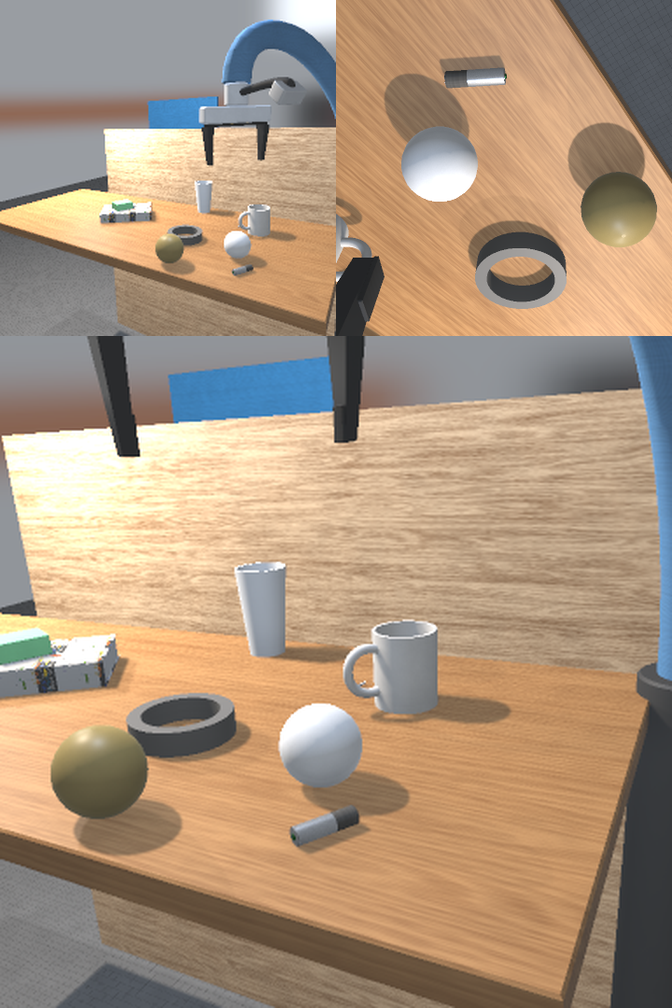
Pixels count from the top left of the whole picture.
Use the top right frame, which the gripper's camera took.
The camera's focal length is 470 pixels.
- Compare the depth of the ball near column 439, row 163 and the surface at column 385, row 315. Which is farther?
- The surface at column 385, row 315.
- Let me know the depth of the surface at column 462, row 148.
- 15.9 inches.
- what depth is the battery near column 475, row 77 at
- 15.5 inches.
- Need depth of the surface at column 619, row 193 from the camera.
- 16.2 inches.
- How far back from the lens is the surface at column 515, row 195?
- 19.1 inches.
